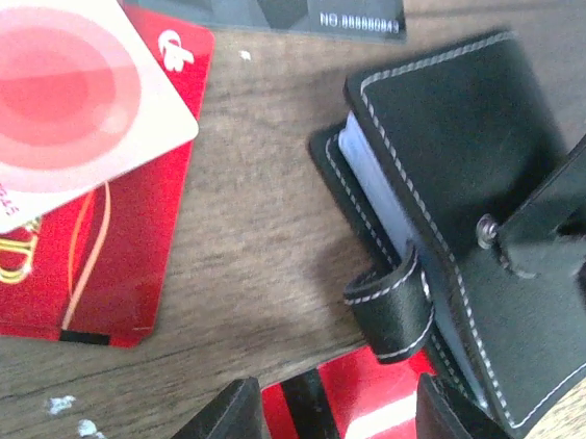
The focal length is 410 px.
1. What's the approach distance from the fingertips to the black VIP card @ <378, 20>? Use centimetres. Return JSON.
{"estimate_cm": 8.1}
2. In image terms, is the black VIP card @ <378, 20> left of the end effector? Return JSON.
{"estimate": false}
